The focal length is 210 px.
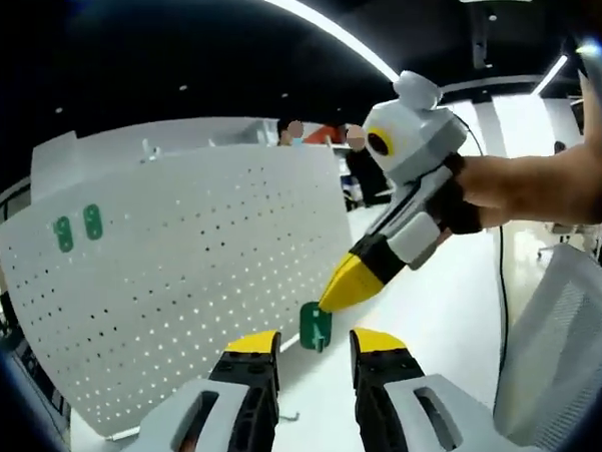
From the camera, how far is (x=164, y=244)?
24.1cm

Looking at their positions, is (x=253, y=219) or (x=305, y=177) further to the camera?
(x=305, y=177)

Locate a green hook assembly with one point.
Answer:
(316, 326)

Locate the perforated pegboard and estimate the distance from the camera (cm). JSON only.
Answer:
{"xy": [178, 287], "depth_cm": 24.9}

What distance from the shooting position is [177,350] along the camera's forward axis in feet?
0.755

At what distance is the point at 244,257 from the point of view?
0.326m

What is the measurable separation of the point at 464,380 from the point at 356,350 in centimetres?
25.2

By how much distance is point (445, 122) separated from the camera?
11.3 cm

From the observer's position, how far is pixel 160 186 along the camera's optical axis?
9.46 inches

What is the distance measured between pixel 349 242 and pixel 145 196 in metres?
0.446

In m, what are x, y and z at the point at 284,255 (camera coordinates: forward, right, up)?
(0.382, -0.029, -0.052)

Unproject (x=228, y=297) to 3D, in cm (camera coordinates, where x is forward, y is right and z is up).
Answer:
(30.1, -11.2, -10.8)

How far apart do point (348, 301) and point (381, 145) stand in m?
0.120

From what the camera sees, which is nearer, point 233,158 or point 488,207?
point 488,207

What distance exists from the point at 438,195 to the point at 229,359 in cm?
14.5

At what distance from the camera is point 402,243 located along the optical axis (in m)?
0.119

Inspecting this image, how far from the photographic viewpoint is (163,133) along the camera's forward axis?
224.2 centimetres

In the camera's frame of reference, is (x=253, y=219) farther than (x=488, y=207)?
Yes

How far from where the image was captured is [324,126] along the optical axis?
4522 mm
